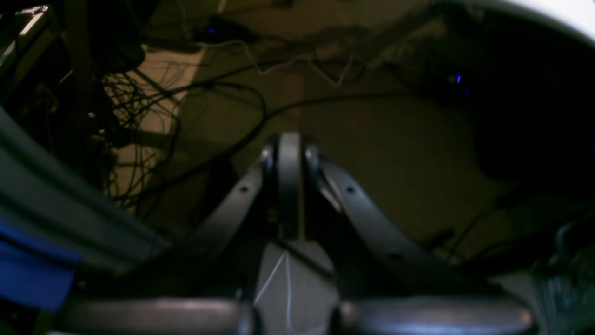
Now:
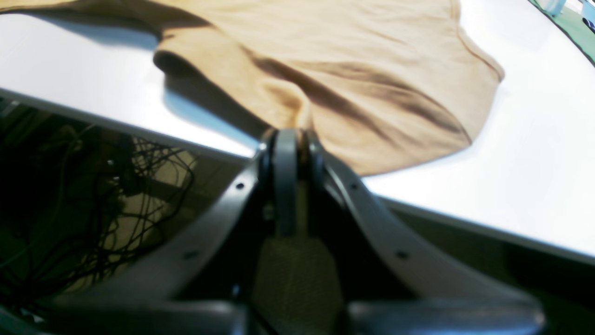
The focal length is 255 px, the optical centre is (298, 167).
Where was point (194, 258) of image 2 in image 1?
on the gripper
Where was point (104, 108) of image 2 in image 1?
out of view
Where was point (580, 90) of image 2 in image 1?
out of view
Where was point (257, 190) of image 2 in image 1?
on the gripper
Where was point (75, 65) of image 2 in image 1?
out of view
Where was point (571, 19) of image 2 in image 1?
out of view
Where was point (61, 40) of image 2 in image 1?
out of view
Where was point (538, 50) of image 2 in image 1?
out of view
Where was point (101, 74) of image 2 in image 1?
out of view
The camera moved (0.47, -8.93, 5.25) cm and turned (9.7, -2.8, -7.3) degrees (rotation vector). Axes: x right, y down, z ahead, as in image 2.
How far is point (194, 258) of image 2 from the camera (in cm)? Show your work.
Same point in image 1: it moves with the camera, so can't triangulate
Estimated depth ≈ 5.5 cm
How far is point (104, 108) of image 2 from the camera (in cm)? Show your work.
Same point in image 1: out of view, so can't triangulate
Estimated depth ≈ 13.7 cm
